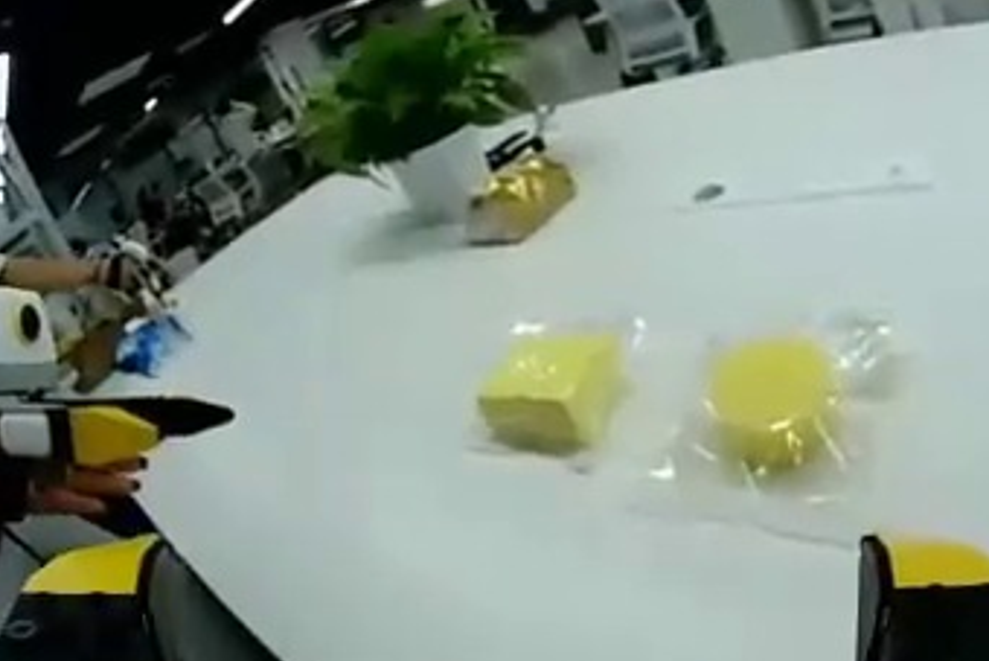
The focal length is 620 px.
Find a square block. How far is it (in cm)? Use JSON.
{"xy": [551, 385], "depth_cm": 40.7}
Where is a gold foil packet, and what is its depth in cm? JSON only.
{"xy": [522, 193], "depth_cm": 77.2}
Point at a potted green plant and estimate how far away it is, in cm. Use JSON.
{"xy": [417, 100], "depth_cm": 87.2}
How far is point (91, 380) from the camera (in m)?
1.191
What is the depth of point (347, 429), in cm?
55.3
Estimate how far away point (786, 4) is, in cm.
274.7
